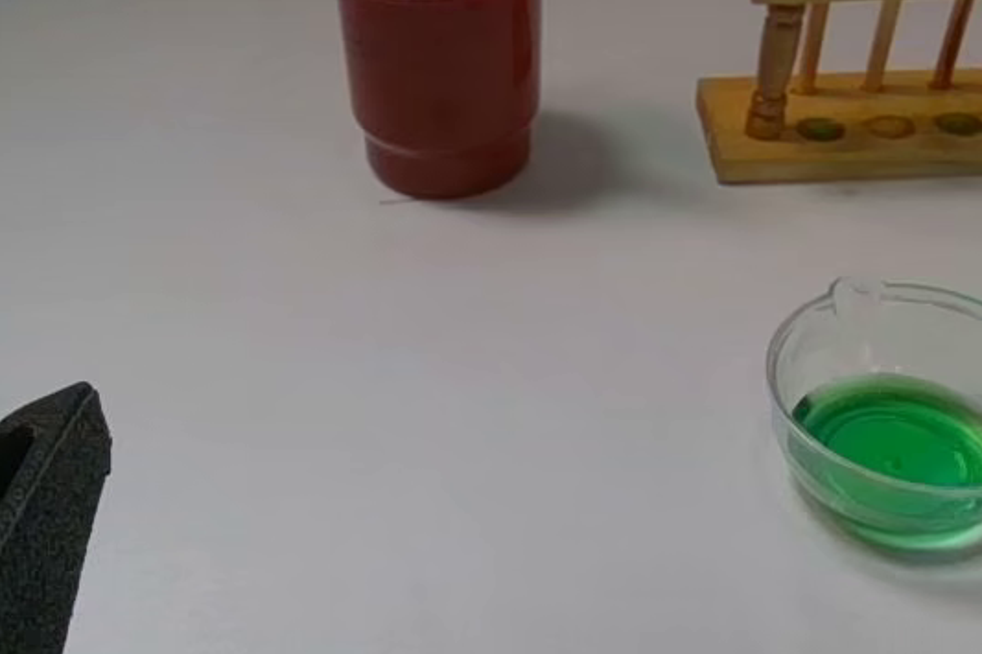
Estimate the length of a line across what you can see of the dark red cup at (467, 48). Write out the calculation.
Actual span ≈ 7.5 cm
Endpoints: (346, 67), (539, 37)
Span in pixels = sqrt((539 - 346)^2 + (67 - 37)^2) = 195 px
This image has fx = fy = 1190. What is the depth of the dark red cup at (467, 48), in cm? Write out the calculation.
Distance = focal length * actual span / span in pixels = 1190 * 7.5 / 195 = 45.8 cm
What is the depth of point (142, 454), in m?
0.40
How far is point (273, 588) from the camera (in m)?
0.36
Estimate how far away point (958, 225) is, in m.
0.47
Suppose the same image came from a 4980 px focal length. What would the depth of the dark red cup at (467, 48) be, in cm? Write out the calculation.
Distance = focal length * actual span / span in pixels = 4980 * 7.5 / 195 = 191.5 cm
